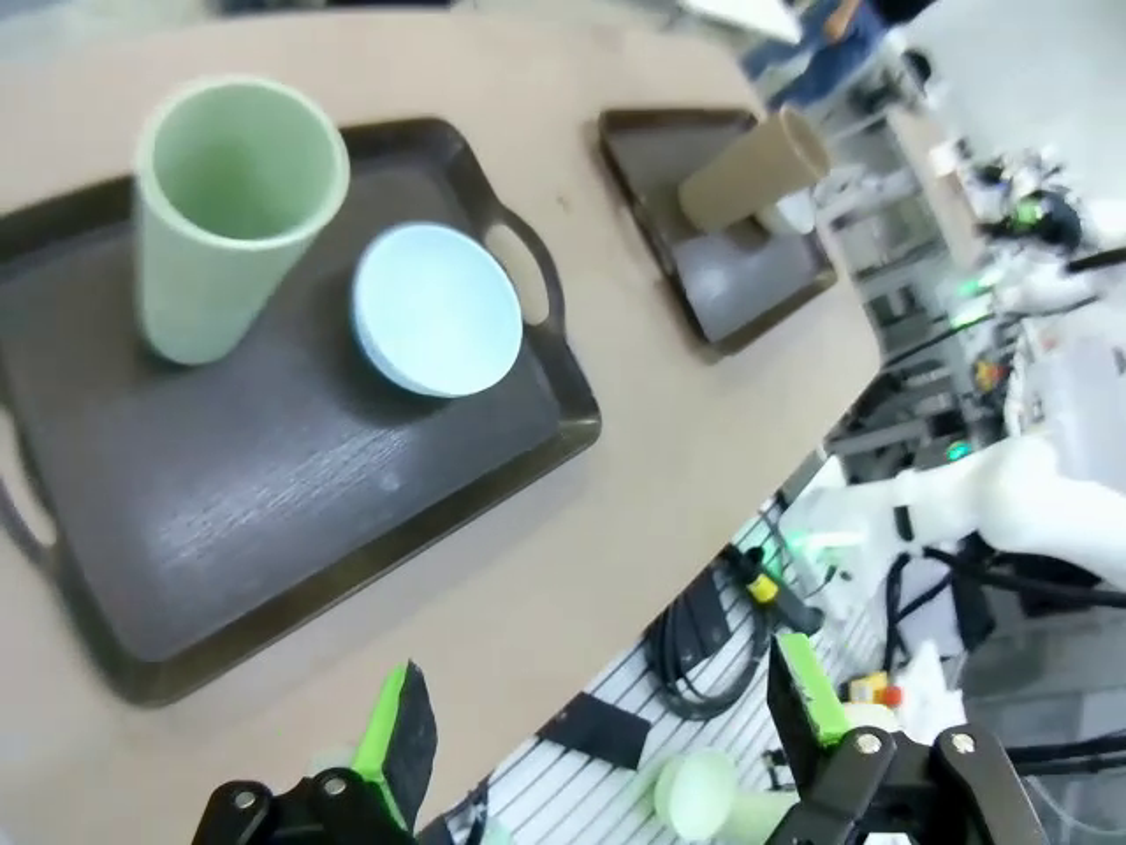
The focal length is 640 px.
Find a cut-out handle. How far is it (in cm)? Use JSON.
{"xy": [514, 242], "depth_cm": 51.3}
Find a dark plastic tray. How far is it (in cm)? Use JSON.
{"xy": [224, 497], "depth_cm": 32.3}
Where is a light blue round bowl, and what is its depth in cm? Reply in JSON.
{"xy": [435, 307], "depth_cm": 38.3}
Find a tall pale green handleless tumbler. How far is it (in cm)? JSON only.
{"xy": [240, 157], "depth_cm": 25.8}
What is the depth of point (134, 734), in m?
0.259
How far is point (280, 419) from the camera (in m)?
0.355
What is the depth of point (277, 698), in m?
0.317
